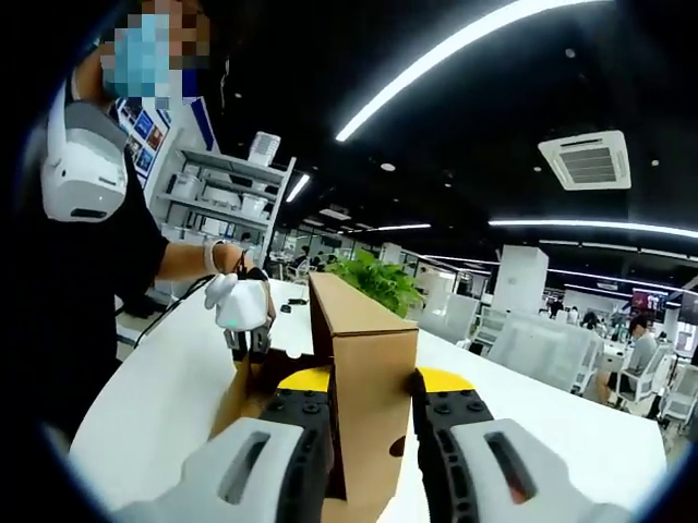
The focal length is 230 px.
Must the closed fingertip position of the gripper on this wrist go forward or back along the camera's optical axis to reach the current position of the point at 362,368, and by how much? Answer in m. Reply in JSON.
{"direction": "back", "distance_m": 0.028}

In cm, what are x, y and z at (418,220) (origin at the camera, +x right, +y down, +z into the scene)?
(116.8, -103.7, 511.3)

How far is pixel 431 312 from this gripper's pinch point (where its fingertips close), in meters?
1.892

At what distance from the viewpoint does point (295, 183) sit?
15.067ft

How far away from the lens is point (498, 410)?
1.401 ft

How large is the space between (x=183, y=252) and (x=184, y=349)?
0.704 feet

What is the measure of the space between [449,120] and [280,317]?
2.418m

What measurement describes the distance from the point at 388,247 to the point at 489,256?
2.556 m

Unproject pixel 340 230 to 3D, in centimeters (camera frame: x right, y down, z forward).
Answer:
(-60.5, -81.5, 522.3)

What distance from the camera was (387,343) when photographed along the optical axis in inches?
4.01

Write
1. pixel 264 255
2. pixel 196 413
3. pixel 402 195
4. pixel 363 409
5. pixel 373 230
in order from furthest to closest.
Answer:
pixel 373 230 > pixel 402 195 > pixel 264 255 > pixel 196 413 > pixel 363 409

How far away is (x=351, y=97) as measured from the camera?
2011 mm

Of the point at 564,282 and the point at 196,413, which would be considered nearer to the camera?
the point at 196,413

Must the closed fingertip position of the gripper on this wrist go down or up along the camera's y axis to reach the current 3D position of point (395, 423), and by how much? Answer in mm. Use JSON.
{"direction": "down", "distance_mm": 30}

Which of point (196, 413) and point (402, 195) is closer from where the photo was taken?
point (196, 413)

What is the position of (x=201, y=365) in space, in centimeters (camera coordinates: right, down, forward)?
(-33.1, 19.9, 33.7)

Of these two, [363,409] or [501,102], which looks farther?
[501,102]

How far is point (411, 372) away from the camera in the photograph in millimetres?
108

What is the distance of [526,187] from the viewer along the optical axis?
2.518 m

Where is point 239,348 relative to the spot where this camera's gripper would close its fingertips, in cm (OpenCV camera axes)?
(-22.2, 8.1, 19.2)

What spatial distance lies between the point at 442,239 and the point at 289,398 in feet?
18.619

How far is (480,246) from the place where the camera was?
17.111ft

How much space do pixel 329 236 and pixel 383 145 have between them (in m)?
2.789

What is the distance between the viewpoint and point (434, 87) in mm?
1596

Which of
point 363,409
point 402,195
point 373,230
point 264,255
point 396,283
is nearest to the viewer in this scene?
point 363,409

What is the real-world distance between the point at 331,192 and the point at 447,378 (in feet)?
16.457

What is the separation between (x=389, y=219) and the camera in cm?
522.1
